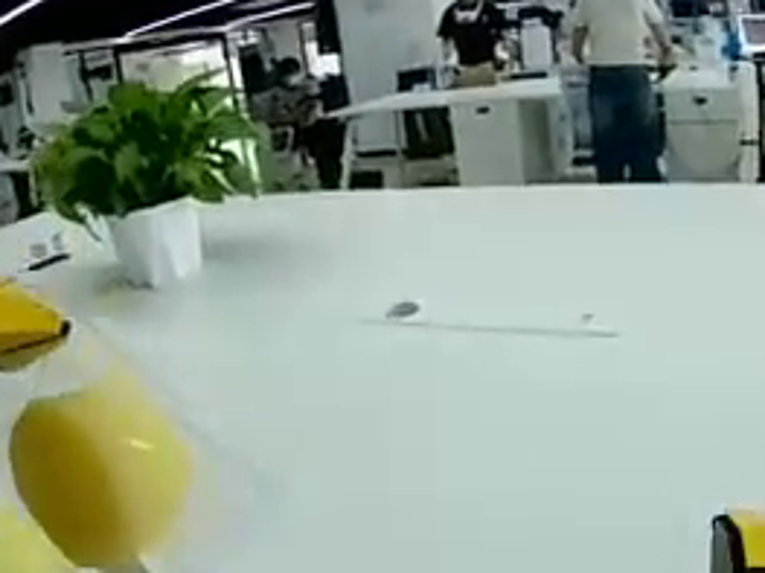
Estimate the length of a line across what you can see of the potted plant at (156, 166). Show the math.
Physical span ≈ 27.5 cm
Edges: (108, 222), (224, 91)
Span in pixels = √((224 − 108)² + (222 − 91)²) = 175 px
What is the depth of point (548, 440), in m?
0.43
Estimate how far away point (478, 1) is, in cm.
419.3
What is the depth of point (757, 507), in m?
0.30
